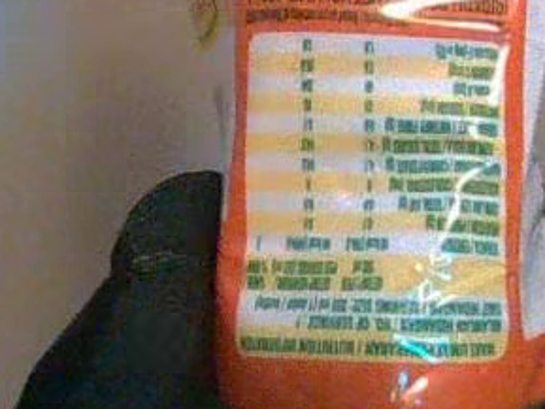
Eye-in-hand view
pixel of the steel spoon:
can't see any steel spoon
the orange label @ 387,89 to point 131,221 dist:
3.2 cm
